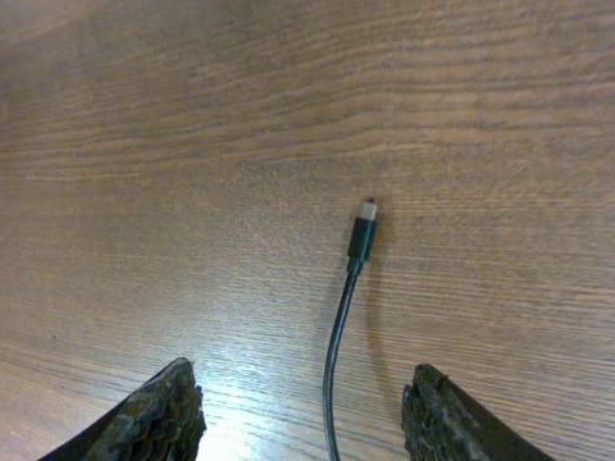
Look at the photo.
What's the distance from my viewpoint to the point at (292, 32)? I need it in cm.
Approximately 19.5 cm
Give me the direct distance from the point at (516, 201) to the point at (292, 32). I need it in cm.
Approximately 12.5 cm
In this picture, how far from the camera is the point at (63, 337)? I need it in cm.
Approximately 33.4 cm
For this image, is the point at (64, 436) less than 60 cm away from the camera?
Yes
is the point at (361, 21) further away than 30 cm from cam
No
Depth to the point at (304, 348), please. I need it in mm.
Approximately 215 mm
